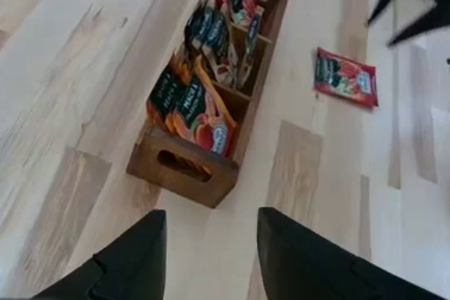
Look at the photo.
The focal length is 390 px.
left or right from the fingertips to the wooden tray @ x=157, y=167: Left
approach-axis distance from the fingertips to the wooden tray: 17.4 cm
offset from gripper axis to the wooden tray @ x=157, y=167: Left: 2.7 cm / down: 4.8 cm
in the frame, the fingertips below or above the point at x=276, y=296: Above
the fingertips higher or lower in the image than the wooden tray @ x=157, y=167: Lower
